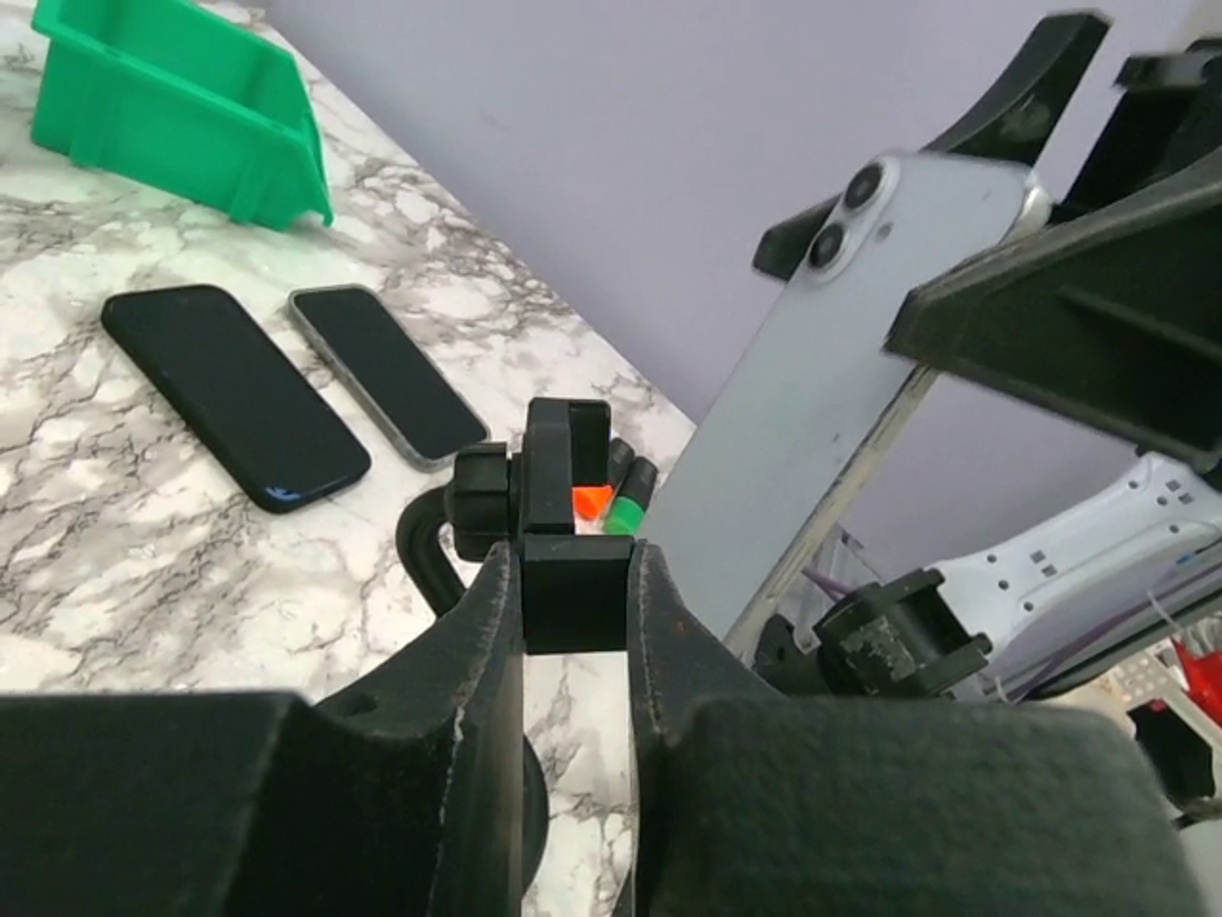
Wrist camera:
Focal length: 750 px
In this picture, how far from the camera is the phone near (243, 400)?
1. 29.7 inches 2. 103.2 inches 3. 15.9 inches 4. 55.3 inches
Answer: 3
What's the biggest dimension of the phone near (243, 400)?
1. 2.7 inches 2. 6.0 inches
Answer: 2
